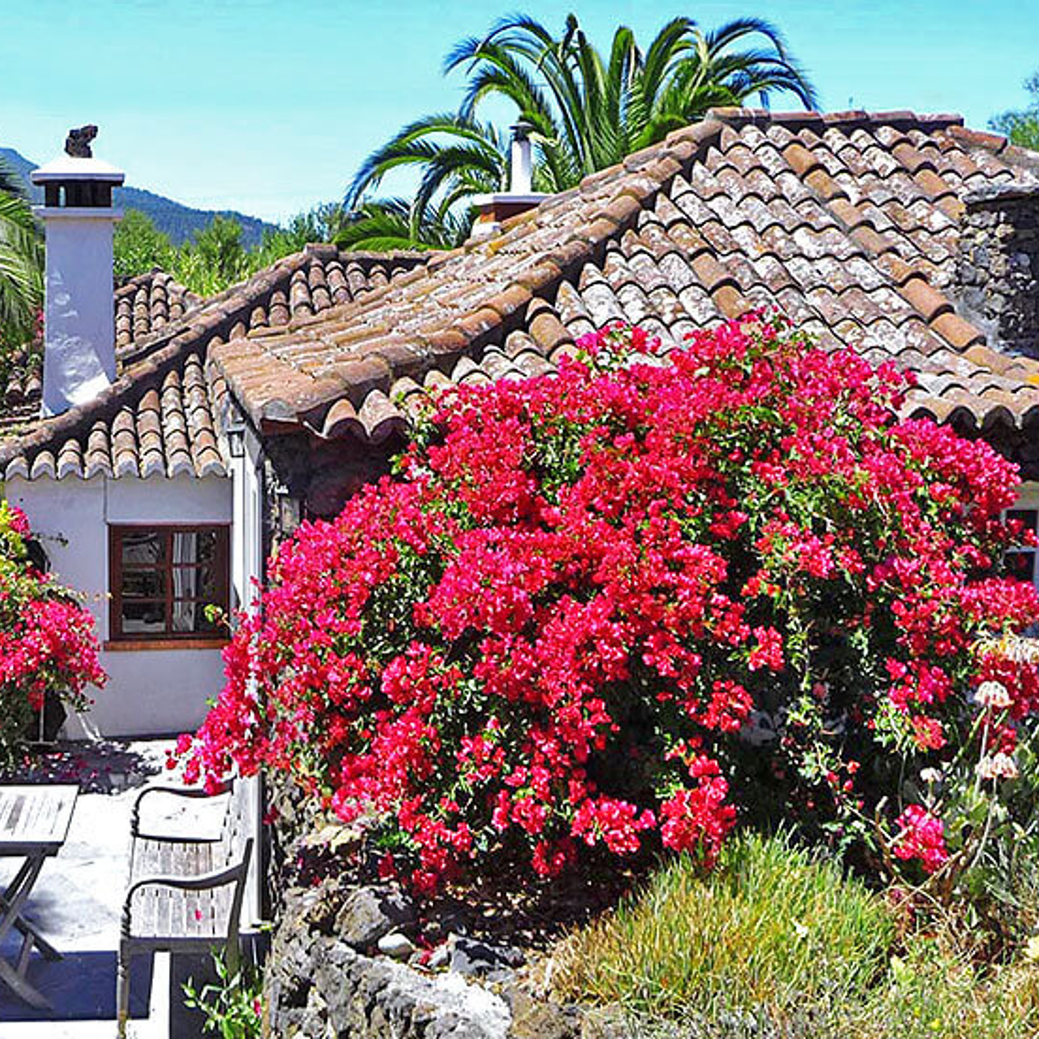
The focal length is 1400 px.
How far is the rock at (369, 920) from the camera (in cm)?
531.2
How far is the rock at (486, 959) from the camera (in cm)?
494.5
